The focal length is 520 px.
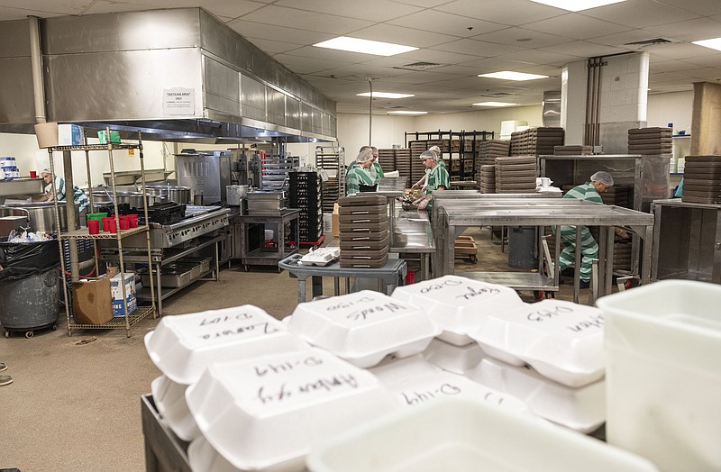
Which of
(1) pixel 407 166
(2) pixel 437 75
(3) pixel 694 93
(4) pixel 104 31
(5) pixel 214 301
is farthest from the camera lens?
(1) pixel 407 166

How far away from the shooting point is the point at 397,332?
1007 millimetres

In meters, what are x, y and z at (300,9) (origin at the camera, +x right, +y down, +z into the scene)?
(-0.53, -2.02, 4.68)

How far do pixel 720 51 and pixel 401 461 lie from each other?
832 cm

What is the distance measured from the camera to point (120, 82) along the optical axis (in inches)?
182

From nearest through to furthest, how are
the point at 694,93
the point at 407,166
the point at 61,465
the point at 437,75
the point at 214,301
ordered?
1. the point at 61,465
2. the point at 214,301
3. the point at 437,75
4. the point at 694,93
5. the point at 407,166

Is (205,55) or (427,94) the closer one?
(205,55)

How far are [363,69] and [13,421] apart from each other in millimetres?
6249

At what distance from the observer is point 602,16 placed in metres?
5.16

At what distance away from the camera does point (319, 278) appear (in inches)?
150

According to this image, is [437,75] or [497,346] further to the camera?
[437,75]

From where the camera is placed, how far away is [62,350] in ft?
13.5

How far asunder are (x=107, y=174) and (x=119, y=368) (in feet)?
15.8

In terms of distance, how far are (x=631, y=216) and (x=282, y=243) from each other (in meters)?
4.55

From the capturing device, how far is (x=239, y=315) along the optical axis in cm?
114

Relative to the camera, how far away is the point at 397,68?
7.66 meters

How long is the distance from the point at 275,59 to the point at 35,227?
11.4 ft

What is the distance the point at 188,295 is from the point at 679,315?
5.43 meters

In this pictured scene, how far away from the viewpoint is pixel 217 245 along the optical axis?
647 cm

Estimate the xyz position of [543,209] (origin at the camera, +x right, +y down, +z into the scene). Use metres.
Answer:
(1.24, -0.18, 3.56)

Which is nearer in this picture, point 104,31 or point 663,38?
point 104,31

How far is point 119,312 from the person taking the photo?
4652 millimetres

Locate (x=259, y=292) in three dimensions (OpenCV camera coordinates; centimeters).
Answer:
(-113, 63, 583)
